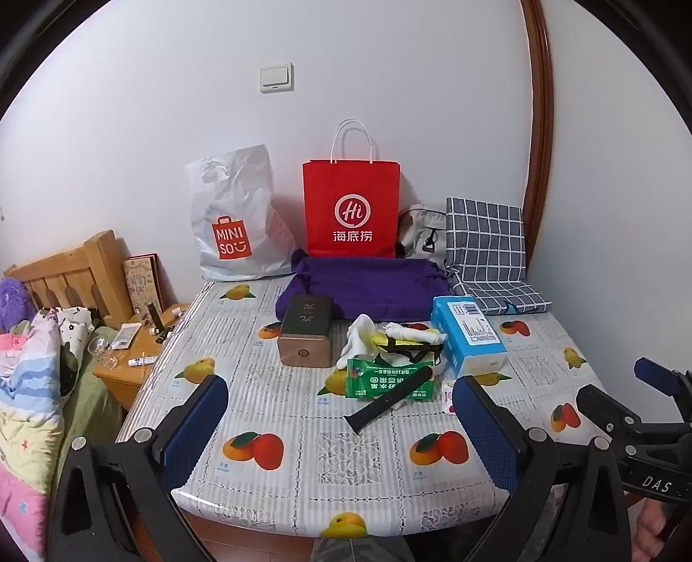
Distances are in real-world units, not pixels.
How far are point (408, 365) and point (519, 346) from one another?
28.3 cm

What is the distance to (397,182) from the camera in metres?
0.61

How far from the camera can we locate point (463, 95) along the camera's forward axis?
23.29 inches

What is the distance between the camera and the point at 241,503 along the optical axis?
215 millimetres

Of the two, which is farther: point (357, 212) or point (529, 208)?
point (529, 208)

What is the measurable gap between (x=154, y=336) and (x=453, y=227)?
0.92 meters

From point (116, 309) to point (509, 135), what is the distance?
1482mm

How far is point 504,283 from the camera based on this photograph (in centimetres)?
64.2

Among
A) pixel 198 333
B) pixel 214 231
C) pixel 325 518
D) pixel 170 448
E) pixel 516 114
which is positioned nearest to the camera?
pixel 170 448

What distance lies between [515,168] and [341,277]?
0.68 metres

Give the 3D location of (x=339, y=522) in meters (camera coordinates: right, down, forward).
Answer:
(-0.006, 0.267, 0.207)

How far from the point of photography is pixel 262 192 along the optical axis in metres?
0.54

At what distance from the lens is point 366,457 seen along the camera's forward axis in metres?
0.28

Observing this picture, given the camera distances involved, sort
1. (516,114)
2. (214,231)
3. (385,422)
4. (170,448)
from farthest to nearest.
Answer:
(516,114) → (214,231) → (385,422) → (170,448)

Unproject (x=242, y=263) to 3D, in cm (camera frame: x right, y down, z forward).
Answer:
(-24.3, -4.4, 60.0)

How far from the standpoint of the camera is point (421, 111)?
2.039 ft

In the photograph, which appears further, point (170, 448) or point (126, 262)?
point (126, 262)

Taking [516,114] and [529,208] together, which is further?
[529,208]

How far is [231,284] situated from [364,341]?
15.69 inches

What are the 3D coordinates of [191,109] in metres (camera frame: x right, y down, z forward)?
(-0.438, -0.508, 0.566)

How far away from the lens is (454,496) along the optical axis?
0.743 ft

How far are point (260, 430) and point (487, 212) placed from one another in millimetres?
696

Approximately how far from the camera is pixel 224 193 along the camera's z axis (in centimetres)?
50.7
